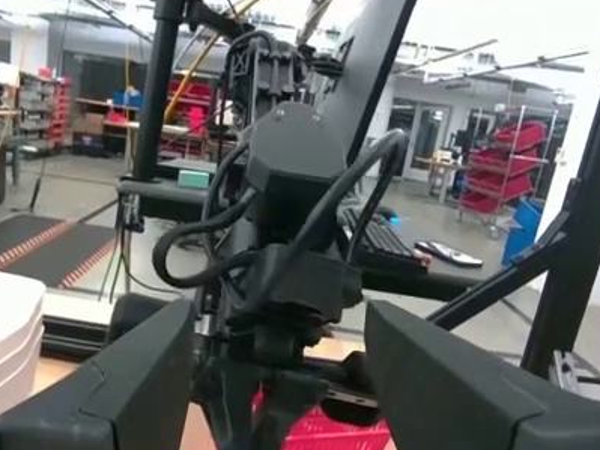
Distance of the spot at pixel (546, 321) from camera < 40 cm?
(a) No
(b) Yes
(a)
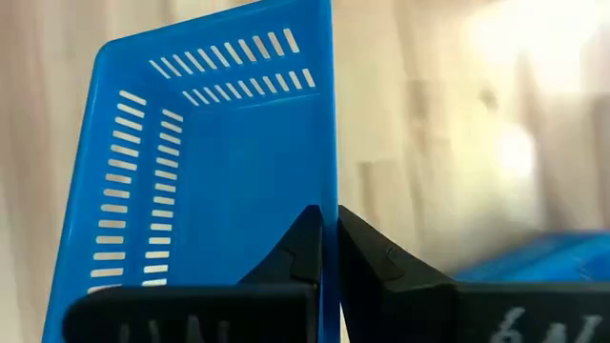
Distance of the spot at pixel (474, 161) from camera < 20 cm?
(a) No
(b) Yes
(a)
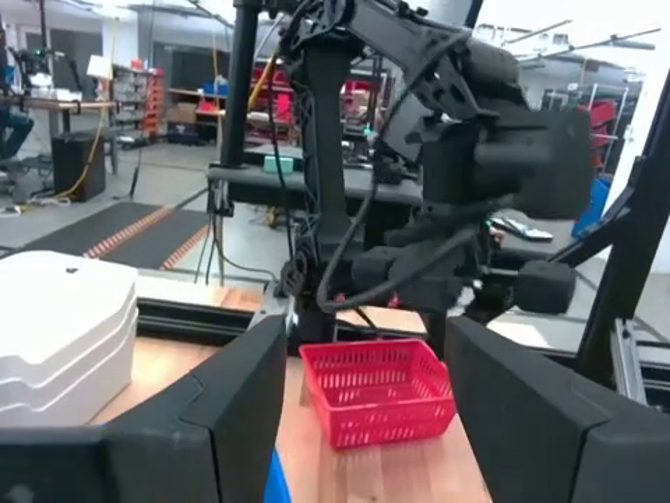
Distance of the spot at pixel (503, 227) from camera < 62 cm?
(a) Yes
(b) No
(b)
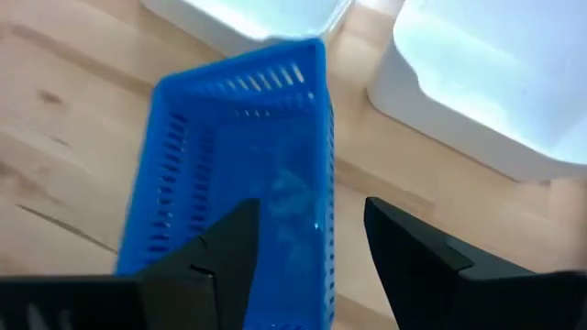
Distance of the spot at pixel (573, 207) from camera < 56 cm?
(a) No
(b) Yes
(b)
